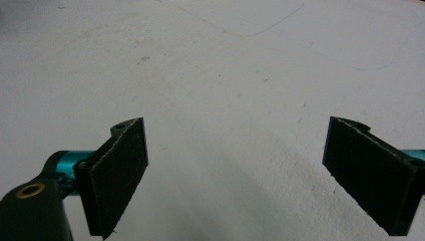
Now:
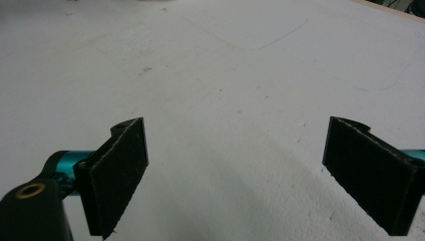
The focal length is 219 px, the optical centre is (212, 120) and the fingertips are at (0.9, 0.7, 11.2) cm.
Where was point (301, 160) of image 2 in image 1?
[302, 139]
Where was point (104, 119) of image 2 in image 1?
[104, 109]
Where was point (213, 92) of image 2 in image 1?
[212, 78]
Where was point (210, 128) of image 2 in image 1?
[211, 112]
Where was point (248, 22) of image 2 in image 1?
[243, 9]
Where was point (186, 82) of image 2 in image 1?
[185, 69]
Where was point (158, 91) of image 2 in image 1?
[157, 79]
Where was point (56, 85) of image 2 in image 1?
[54, 77]
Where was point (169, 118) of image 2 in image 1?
[170, 105]
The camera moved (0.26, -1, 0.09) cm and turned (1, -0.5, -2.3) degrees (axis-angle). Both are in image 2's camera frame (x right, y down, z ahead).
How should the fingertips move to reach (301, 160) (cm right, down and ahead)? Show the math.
Match in image 1: (302, 139)
Lens distortion: small
With the camera's turn undone = (302, 139) rotated by (-1, 0.5, 2.3) degrees = (303, 147)
Parallax in y = 147 - 160 = -13 px
Pixels from centre = 147 - 120 = 27 px
Depth = (focal length * move down - pixels from centre * move ahead) / parallax = (219 * (-1) - 27 * 0.09) / (-13) = (-219 - 2.43) / (-13) = -221.43 / (-13) = 17.0 cm
Right of the camera = (x - centre x) * depth / focal length = (301 - 212) * 17.0 / 219 = 6.9 cm
Down from the camera = (y - centre y) * depth / focal length = (160 - 120) * 17.0 / 219 = 3.1 cm
From the fingertips = (right, down, depth) - fingertips = (6.9, 3.1, 17.0) - (0.9, 0.7, 11.2) = (6.0, 2.4, 5.8) cm
Is that point where the fingertips would close? no
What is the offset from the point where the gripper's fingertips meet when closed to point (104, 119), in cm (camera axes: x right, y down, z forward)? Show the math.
Match in image 1: (104, 109)
Lens distortion: small, but the parallax is too slight for a reliable depth
Depth by eye: about 18.2 cm
Right of the camera = (x - centre x) * depth / focal length = (104 - 212) * 18.2 / 219 = -9.0 cm
Down from the camera = (y - centre y) * depth / focal length = (119 - 120) * 18.2 / 219 = -0.1 cm
From the fingertips = (right, down, depth) - fingertips = (-9.0, -0.1, 18.2) - (0.9, 0.7, 11.2) = (-9.9, -0.8, 7.0) cm
Is that point where the fingertips would close? no
